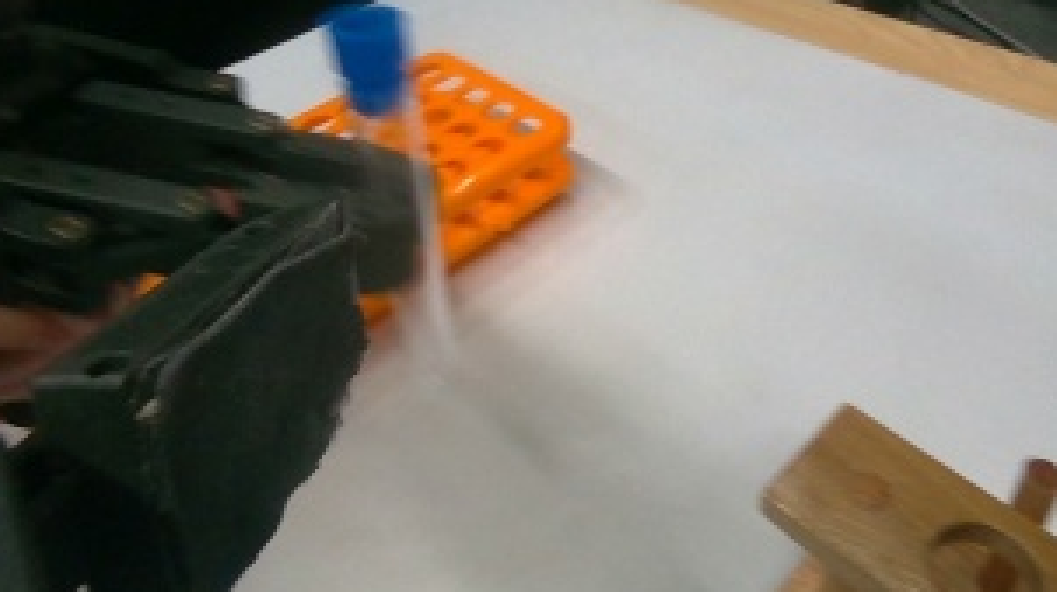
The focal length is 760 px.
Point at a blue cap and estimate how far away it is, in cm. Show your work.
Location: (365, 26)
Edge pixels: (358, 4), (393, 107)
Size in pixels = √((393 - 358)² + (107 - 4)²) = 109 px
True size ≈ 2.2 cm
Distance = focal length · true size / size in pixels = 760 · 2.2 / 109 = 15.3 cm
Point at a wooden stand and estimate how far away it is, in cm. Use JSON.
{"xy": [911, 541], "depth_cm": 16.3}
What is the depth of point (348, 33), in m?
0.153
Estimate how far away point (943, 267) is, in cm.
33.8
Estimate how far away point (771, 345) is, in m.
0.314
